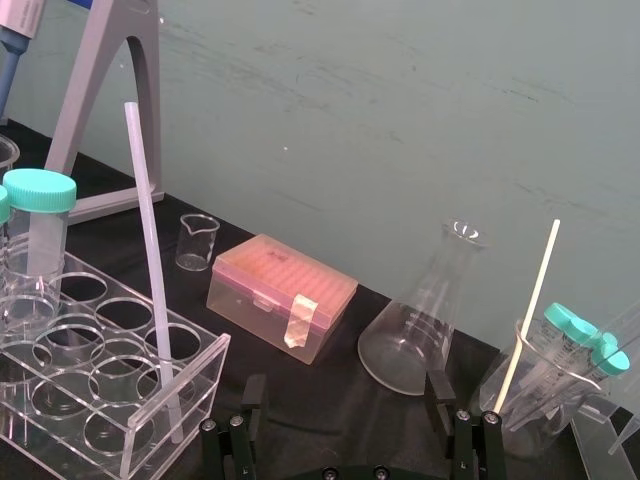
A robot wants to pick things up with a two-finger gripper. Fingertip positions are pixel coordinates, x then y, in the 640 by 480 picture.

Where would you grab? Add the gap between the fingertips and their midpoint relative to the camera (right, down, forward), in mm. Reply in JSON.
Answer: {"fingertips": [[165, 241], [224, 252]], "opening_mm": 60, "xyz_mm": [-136, 1, 418]}

